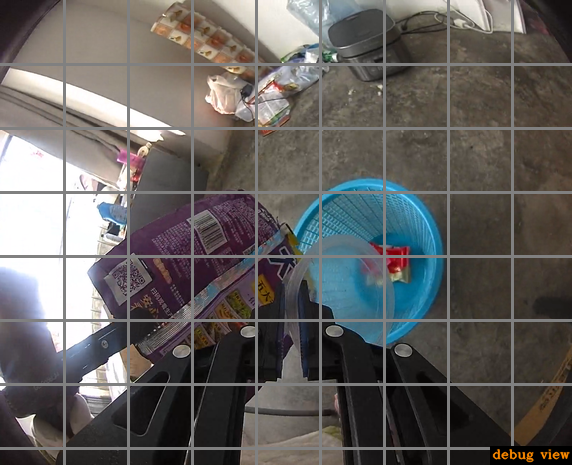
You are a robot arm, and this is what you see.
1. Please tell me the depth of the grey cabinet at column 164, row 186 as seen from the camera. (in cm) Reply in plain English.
In camera coordinates, the grey cabinet at column 164, row 186 has a depth of 95.6 cm.
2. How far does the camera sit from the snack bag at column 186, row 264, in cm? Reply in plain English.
The depth of the snack bag at column 186, row 264 is 13.5 cm.
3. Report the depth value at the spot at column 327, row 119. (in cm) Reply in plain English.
From the lens, the spot at column 327, row 119 is about 67.3 cm away.
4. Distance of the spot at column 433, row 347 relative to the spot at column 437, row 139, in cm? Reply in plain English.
Between the spot at column 437, row 139 and the spot at column 433, row 347, the distance is 47.9 cm.
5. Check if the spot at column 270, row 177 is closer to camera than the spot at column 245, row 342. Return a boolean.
False
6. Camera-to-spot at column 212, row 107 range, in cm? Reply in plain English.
Relative to the camera, the spot at column 212, row 107 sits at a depth of 101.7 cm.
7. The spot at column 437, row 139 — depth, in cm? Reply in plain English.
Along the camera's viewing axis, the spot at column 437, row 139 is 42.0 cm out.
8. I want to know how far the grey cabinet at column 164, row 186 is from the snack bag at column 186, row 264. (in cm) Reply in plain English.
The distance of the grey cabinet at column 164, row 186 from the snack bag at column 186, row 264 is about 104.0 cm.
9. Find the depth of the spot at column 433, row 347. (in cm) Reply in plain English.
From the viewpoint of this photo, the spot at column 433, row 347 is 33.6 cm away.
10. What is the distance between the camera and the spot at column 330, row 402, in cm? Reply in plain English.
The range from the camera to the spot at column 330, row 402 is 43.8 cm.
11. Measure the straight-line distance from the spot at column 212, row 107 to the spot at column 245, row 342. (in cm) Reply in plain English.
Measured in 3D, the distance from the spot at column 212, row 107 to the spot at column 245, row 342 is 128.7 cm.
